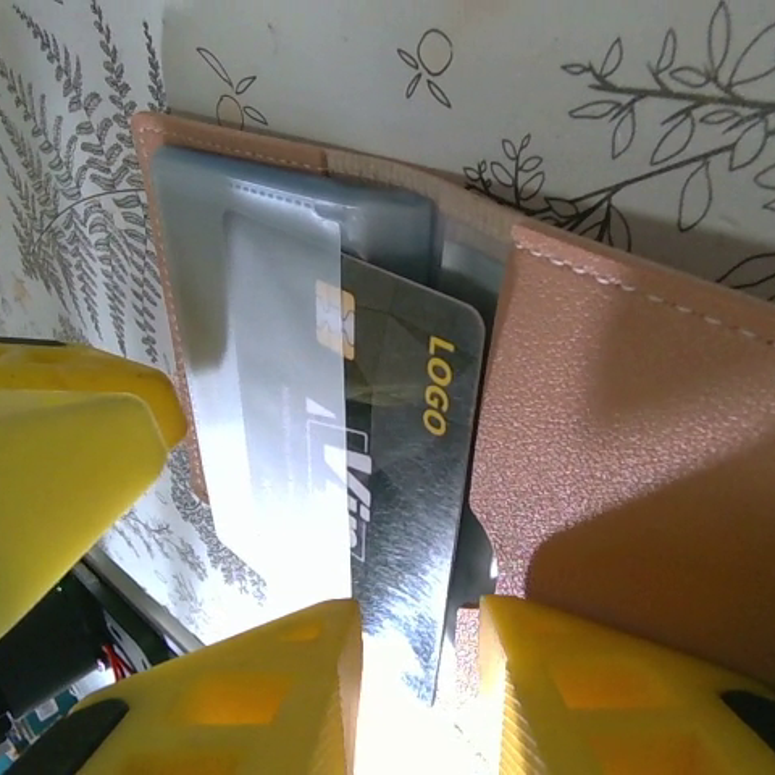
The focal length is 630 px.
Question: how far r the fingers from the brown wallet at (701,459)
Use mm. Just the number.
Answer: 49

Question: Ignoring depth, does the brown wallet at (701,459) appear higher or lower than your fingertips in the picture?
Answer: higher

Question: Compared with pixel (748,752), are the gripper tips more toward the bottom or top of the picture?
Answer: top

